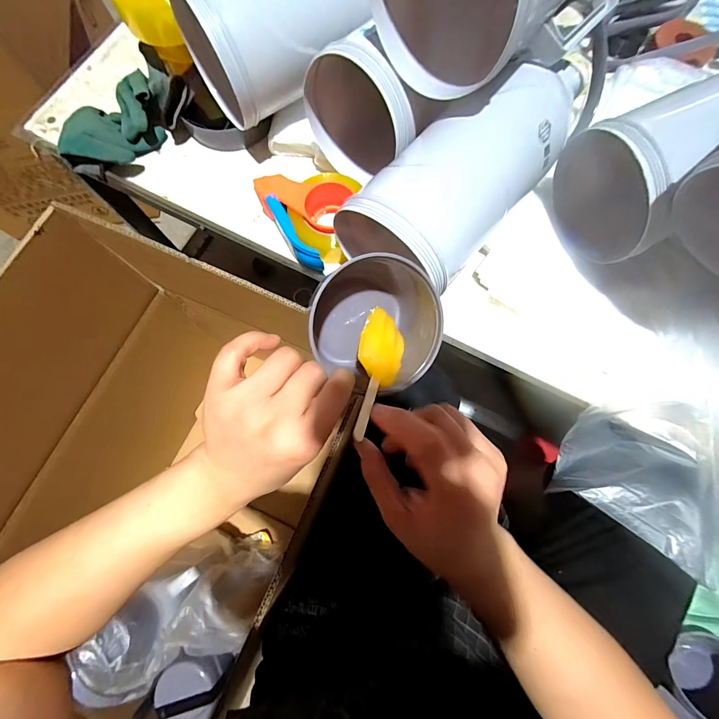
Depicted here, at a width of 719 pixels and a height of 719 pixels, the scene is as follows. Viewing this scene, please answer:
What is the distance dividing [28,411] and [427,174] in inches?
27.86

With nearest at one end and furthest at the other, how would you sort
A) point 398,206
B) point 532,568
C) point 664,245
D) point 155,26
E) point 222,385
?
1. point 222,385
2. point 532,568
3. point 398,206
4. point 664,245
5. point 155,26

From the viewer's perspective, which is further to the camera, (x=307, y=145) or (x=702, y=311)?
(x=307, y=145)

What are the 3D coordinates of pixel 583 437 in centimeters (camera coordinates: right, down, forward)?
(31.4, 11.0, 47.5)

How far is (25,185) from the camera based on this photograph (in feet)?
3.389

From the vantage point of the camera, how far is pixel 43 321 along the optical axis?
19.75 inches

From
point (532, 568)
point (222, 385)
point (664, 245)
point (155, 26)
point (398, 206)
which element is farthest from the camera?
point (155, 26)

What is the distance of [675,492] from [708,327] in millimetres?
201

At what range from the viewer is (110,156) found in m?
0.502

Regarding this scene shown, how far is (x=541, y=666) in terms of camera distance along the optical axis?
243 millimetres

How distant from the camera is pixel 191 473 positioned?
0.816 feet

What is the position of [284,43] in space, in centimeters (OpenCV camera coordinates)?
(-9.8, -41.5, 44.4)

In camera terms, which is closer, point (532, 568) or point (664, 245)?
point (532, 568)

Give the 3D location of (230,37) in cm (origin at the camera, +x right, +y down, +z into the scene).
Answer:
(-15.6, -39.1, 41.0)

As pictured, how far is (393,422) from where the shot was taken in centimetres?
20.5

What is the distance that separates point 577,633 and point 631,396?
0.331 metres

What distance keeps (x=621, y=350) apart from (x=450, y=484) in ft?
1.386

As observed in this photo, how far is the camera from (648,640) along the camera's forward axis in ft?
1.360

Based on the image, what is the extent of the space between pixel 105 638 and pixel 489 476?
0.710m

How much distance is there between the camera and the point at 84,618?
0.772 feet

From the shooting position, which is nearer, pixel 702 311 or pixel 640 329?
pixel 702 311

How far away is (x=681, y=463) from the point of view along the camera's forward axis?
0.404m

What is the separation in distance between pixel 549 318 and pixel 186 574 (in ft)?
2.687
